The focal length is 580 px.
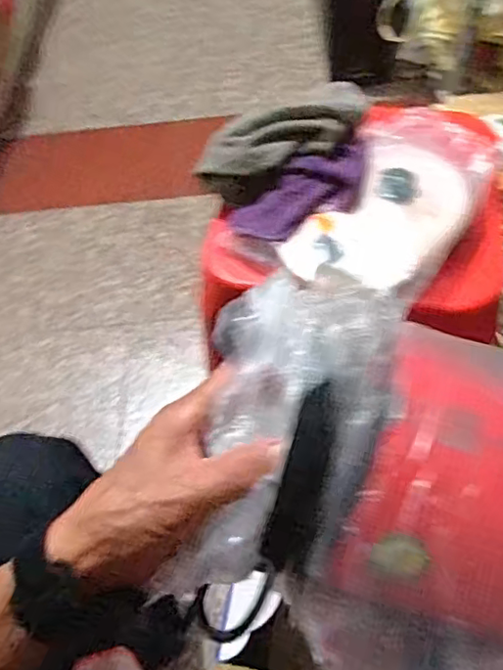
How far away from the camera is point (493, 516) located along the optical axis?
0.285 m

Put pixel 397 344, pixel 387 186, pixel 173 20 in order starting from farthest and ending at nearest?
pixel 173 20, pixel 387 186, pixel 397 344

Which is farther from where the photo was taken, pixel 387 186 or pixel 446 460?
pixel 387 186

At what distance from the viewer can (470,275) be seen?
540 mm

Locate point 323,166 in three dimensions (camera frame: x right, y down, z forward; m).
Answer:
(0.072, -0.169, 0.572)

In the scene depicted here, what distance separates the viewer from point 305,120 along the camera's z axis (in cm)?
58.0

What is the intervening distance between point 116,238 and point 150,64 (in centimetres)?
72.4

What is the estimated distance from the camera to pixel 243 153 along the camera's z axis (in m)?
0.576

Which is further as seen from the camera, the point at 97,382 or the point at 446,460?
the point at 97,382

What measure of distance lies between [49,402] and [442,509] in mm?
934

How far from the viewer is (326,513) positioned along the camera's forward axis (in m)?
0.296

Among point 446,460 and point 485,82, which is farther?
point 485,82

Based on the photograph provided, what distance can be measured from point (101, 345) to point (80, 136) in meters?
0.598

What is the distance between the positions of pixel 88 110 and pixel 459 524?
1.664m

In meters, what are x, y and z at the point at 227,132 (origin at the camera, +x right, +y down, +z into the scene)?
(-0.024, -0.207, 0.586)

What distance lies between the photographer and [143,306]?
1.197 meters

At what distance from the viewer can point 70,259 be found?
1.278 m

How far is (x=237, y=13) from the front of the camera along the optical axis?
188.6 cm

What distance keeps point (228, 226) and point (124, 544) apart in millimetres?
355

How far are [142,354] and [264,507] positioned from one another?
2.859ft

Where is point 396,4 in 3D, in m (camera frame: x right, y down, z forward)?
(0.333, -0.759, 1.282)

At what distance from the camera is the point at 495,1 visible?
1.087 metres

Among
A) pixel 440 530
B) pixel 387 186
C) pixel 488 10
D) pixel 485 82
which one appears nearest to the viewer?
pixel 440 530
